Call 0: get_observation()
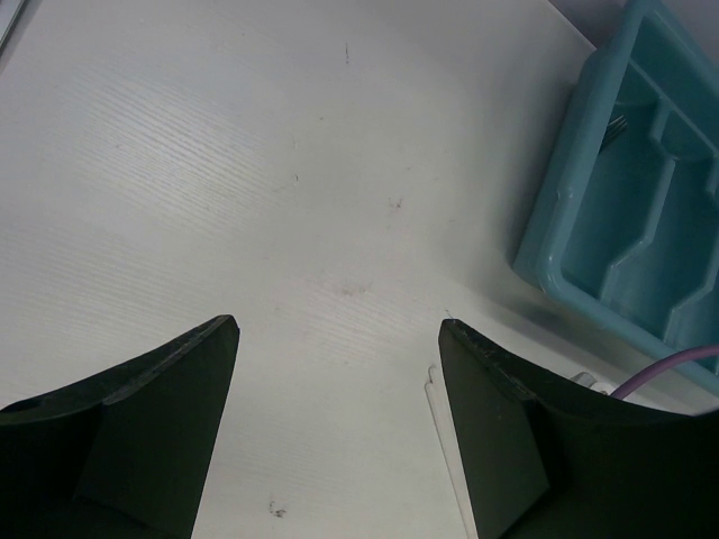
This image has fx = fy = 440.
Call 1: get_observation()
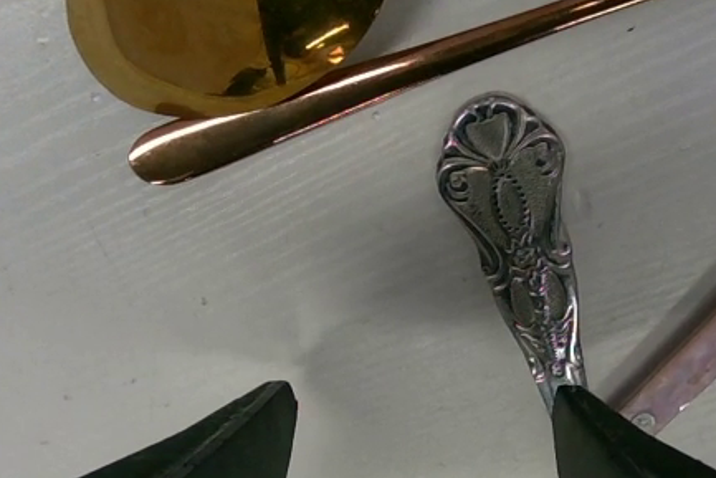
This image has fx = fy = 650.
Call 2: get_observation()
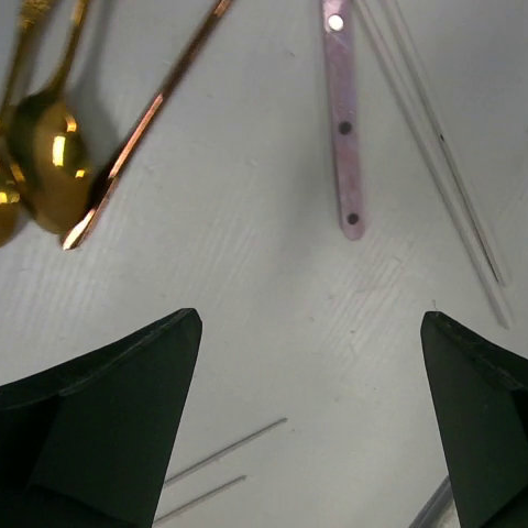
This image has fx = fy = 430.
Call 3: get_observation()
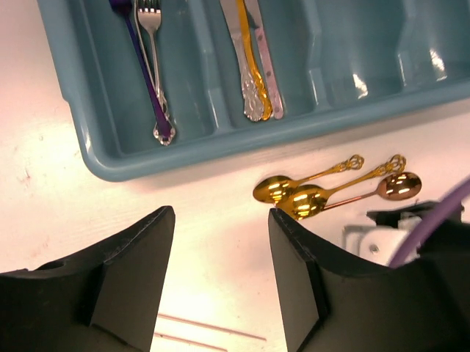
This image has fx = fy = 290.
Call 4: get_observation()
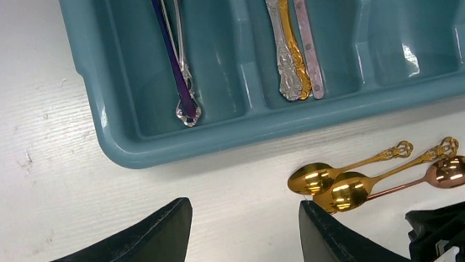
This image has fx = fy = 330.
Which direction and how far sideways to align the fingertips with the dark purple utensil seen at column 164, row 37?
It comes to 3.5in to the left.

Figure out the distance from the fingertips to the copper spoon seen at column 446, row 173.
Around 13.5in, I'd say.

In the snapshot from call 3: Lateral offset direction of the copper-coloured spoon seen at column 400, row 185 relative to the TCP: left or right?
Pretty sure it's right.

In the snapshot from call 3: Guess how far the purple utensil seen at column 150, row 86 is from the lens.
Its depth is about 13.1in.

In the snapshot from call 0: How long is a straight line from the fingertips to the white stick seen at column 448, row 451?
Distance is 12.8in.

